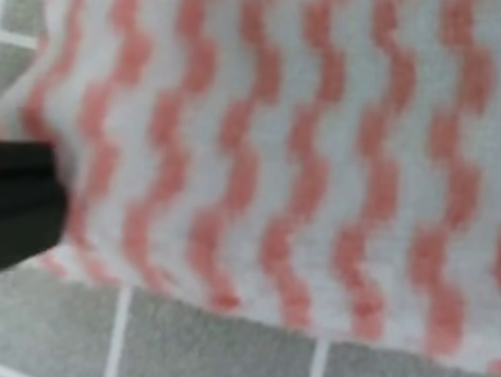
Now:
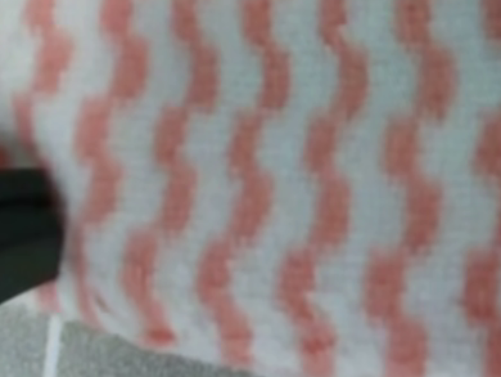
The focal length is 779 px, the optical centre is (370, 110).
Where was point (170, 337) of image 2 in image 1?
[236, 303]
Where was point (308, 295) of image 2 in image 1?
[360, 265]
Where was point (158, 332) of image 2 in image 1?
[225, 299]
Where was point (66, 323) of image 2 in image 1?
[134, 295]
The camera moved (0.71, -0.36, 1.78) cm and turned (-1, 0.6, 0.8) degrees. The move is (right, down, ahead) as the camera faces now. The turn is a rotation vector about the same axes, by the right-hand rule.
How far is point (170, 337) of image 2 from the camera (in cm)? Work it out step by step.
Same point in image 1: (236, 303)
Lens distortion: small
With the camera's turn undone = (236, 303) rotated by (1, -0.6, -0.8) degrees = (231, 291)
Parallax in x = 231 - 170 = 61 px
Pixels from centre = 231 - 370 = -139 px
Depth = (focal length * move right - pixels from centre * move ahead) / parallax = (779 * 0.71 - (-139) * 1.78) / 61 = (553.09 - (-247.42)) / 61 = 800.51 / 61 = 13.1 cm
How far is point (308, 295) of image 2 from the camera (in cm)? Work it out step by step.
Same point in image 1: (360, 265)
Lens distortion: small
With the camera's turn undone = (360, 265) rotated by (1, -0.6, -0.8) degrees = (354, 251)
Parallax in x = 354 - 308 = 46 px
Pixels from centre = 354 - 370 = -16 px
Depth = (focal length * move right - pixels from centre * move ahead) / parallax = (779 * 0.71 - (-16) * 1.78) / 46 = (553.09 - (-28.48)) / 46 = 581.57 / 46 = 12.6 cm
